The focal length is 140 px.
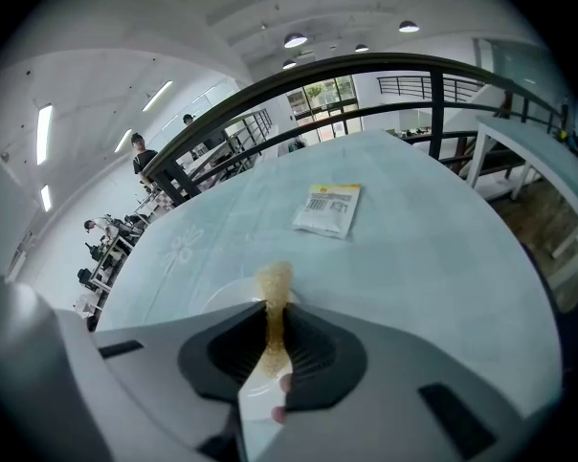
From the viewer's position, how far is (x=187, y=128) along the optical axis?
18.27 inches

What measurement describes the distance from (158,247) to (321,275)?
20.64 inches

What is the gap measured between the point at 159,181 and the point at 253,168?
660 mm

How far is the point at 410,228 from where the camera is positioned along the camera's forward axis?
0.149m

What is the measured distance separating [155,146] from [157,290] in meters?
5.772

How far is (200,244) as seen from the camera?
0.284 metres

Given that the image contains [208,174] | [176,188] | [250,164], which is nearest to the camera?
[208,174]

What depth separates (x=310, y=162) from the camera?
346mm

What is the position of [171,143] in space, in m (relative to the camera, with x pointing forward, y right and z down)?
(0.492, -0.538, -0.414)

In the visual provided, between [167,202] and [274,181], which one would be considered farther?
[167,202]

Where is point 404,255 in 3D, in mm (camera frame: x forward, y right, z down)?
(133, 124, 26)

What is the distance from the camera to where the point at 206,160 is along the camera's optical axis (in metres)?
1.137

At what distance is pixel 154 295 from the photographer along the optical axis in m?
0.232

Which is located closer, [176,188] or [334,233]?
[334,233]

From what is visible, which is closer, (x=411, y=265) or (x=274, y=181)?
(x=411, y=265)

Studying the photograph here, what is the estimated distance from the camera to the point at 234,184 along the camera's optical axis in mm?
437

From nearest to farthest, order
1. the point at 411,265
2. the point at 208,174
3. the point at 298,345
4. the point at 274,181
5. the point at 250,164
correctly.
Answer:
the point at 298,345 < the point at 411,265 < the point at 274,181 < the point at 208,174 < the point at 250,164

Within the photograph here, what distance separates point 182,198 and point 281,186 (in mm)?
824

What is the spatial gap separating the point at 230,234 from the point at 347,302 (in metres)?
0.228

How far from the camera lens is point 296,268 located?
0.562ft

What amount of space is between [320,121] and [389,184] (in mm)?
492

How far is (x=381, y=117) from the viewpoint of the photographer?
14.054ft

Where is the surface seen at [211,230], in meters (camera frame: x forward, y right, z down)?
(0.304, -0.176, -0.003)
